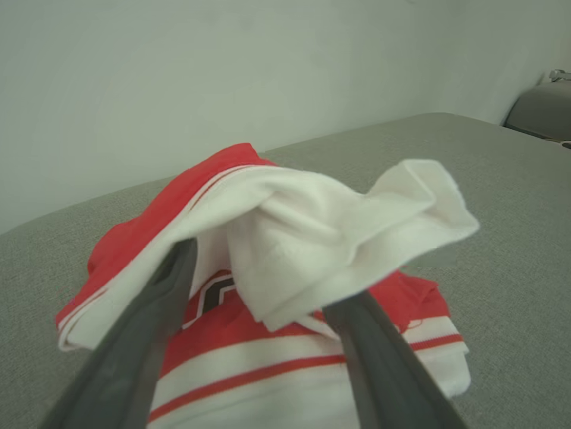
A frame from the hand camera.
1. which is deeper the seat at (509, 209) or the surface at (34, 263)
the seat at (509, 209)
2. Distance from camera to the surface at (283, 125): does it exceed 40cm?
yes
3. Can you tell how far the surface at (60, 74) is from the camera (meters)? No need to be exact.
about 0.30m
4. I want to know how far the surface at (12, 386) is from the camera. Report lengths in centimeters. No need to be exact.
about 14cm
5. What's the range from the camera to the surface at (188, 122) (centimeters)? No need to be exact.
about 41cm
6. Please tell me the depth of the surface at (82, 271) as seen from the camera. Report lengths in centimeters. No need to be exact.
about 20cm
